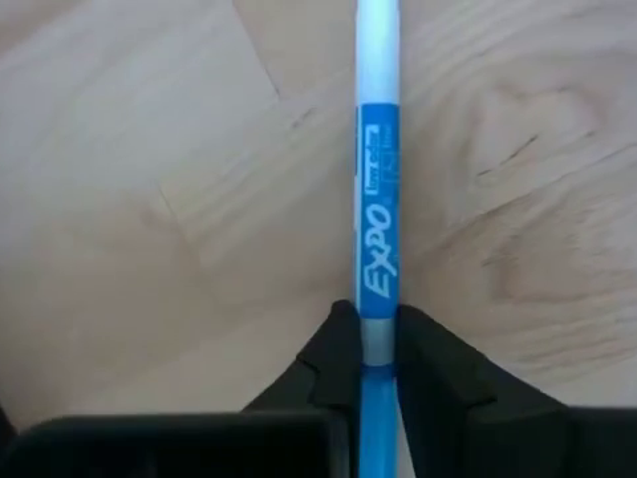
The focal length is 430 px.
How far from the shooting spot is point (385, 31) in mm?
98

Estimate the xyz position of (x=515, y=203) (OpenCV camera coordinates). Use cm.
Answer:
(4.8, -0.9, 10.4)

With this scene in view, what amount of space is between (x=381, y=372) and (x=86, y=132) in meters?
0.098

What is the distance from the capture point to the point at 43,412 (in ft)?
0.426

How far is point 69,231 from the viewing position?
0.120 meters

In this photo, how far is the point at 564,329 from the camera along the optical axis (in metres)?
0.106

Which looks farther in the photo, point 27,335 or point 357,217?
point 27,335

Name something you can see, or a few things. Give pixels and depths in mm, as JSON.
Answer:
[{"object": "blue-and-white marker", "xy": [377, 199], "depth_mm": 93}]

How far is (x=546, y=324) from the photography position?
10.7 cm

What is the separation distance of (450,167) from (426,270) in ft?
0.086

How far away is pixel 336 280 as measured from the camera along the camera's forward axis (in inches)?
4.43

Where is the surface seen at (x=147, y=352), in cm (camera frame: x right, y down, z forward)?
(-4.8, 3.2, 12.3)

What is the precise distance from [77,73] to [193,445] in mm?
112

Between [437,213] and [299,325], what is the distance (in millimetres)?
47

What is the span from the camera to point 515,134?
4.00 inches

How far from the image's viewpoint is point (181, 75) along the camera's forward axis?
0.110 metres
